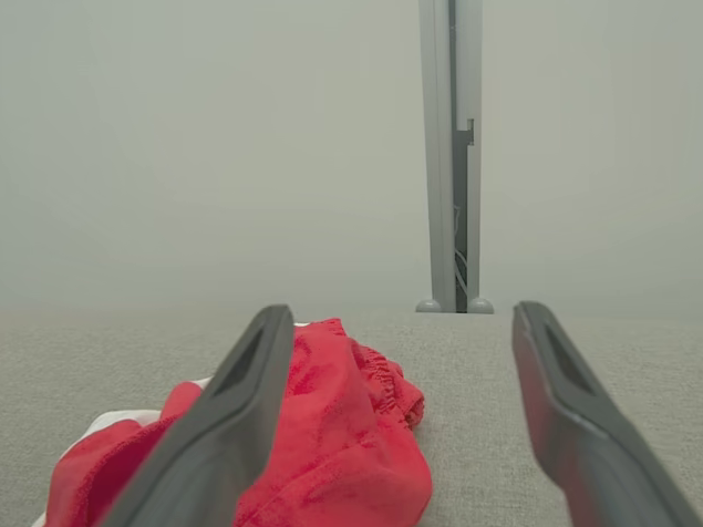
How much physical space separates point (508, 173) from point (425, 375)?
0.427m

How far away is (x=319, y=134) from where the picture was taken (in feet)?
2.519

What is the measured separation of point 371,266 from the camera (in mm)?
821

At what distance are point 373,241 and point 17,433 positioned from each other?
20.75 inches

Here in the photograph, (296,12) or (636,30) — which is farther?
(296,12)

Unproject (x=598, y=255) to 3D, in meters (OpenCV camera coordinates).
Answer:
(0.338, -0.012, 0.725)

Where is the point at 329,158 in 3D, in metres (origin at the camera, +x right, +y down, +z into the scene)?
(-0.031, -0.147, 0.778)

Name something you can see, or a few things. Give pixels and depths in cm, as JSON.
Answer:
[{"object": "garment", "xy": [341, 462], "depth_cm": 19.9}]

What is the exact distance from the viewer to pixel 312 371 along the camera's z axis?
24.1cm

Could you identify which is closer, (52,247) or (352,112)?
(352,112)

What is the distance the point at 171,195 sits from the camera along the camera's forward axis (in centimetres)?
87.0

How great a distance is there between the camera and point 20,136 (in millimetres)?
907

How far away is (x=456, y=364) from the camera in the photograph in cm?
39.4

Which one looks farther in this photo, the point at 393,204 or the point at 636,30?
the point at 393,204

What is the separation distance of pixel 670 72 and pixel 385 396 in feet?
1.894

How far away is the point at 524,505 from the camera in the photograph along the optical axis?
26.1 centimetres

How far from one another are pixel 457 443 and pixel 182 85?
0.674m

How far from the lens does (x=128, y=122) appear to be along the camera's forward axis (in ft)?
2.766
